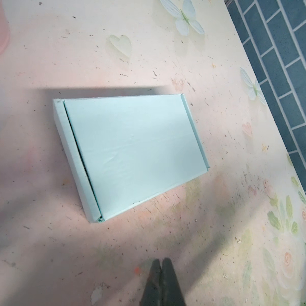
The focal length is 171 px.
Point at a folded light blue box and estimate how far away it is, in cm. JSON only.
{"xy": [134, 148], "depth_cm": 17.3}
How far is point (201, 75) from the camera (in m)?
0.34
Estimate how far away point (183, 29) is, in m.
0.34
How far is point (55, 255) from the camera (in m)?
0.15
